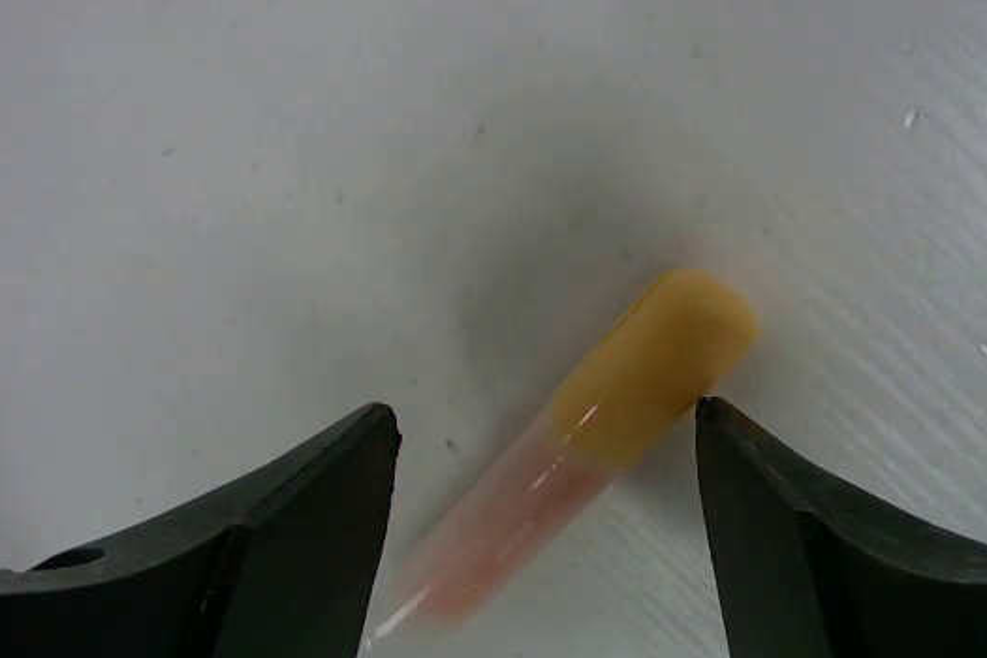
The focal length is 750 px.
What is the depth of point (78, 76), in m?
0.20
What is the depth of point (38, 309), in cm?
22.1
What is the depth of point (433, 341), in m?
0.17
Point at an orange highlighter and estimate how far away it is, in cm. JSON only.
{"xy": [683, 337], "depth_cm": 15.0}
